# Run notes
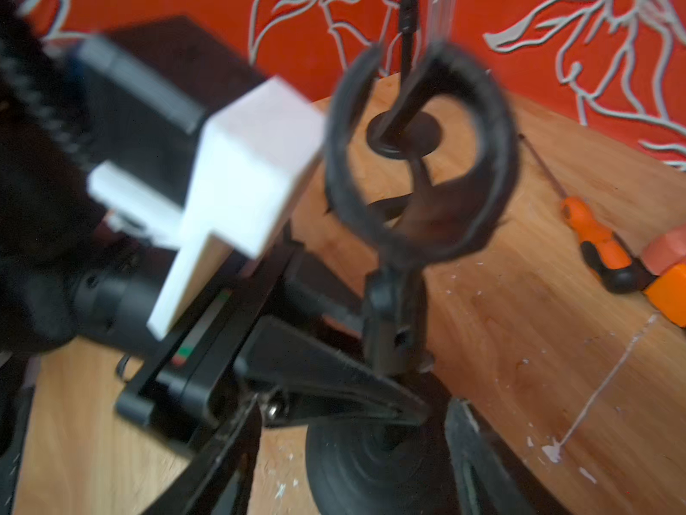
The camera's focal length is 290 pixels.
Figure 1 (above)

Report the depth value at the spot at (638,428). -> 195 millimetres
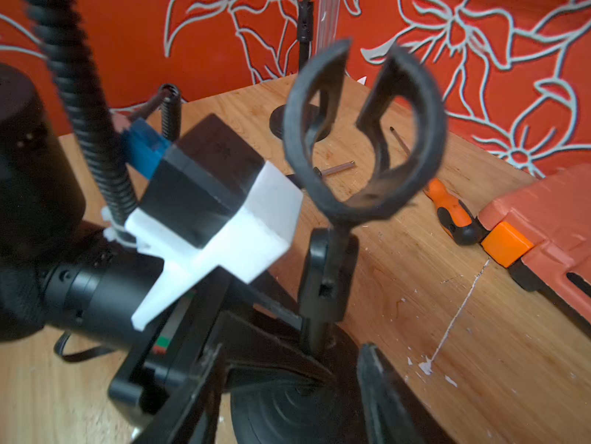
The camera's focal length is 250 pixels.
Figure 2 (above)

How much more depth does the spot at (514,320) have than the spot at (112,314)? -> 134 millimetres
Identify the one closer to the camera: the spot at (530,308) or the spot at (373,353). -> the spot at (373,353)
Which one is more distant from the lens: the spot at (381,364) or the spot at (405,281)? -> the spot at (405,281)
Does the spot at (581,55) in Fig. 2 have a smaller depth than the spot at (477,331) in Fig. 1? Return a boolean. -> false
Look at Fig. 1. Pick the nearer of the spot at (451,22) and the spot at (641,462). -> the spot at (641,462)
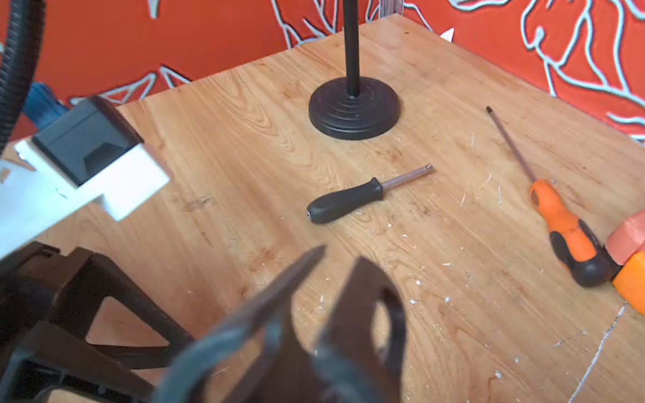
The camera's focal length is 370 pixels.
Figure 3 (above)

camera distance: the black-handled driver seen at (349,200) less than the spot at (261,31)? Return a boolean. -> true
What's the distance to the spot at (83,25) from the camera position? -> 520 millimetres
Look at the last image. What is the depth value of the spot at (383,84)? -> 495 millimetres
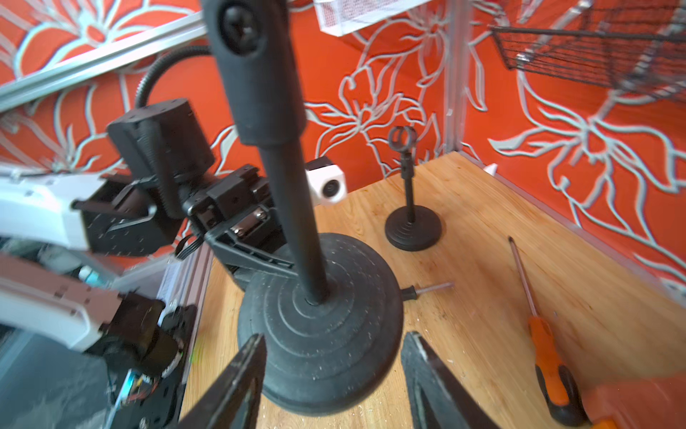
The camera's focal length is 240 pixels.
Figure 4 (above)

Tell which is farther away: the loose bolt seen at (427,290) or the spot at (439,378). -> the loose bolt seen at (427,290)
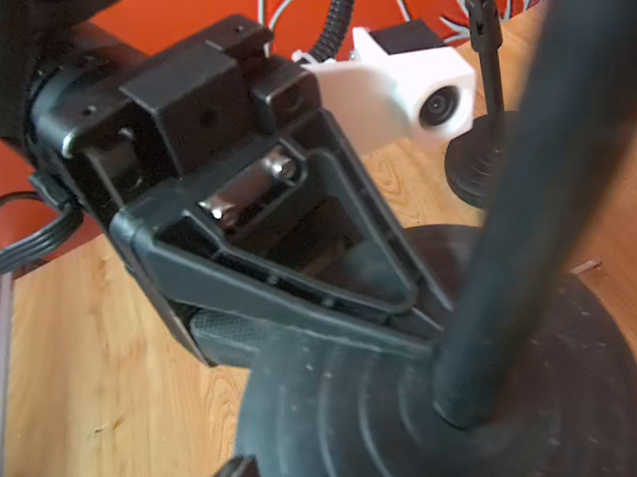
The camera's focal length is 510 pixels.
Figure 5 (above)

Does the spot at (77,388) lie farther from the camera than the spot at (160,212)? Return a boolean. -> true
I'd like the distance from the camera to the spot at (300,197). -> 159 millimetres
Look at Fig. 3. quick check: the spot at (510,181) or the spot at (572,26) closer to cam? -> the spot at (510,181)
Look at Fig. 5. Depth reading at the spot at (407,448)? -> 123 millimetres
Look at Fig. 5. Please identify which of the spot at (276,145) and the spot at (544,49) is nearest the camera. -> the spot at (544,49)
